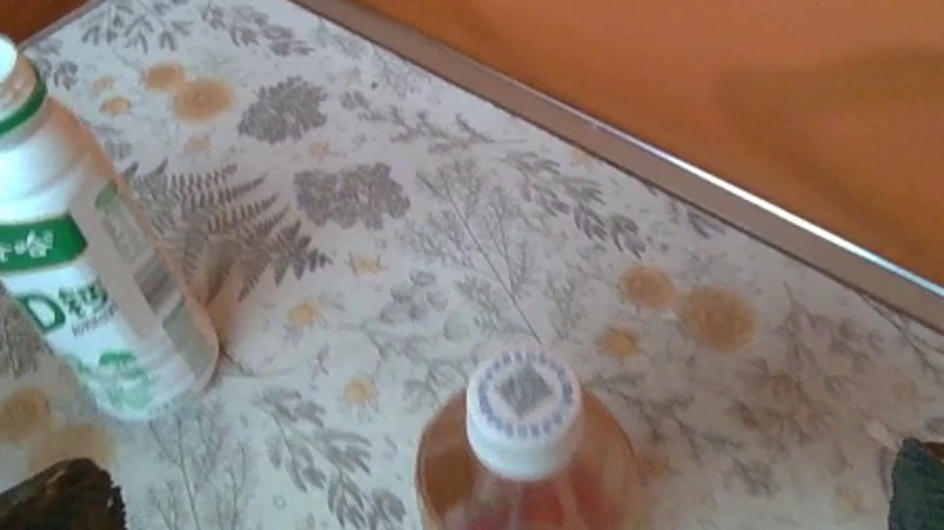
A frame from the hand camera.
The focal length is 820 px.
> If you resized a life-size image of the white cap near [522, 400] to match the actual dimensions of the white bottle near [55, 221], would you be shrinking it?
no
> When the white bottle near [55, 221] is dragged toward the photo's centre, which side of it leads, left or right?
right
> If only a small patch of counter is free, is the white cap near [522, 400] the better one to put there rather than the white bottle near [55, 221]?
yes
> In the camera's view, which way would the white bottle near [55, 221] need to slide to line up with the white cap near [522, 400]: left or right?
right
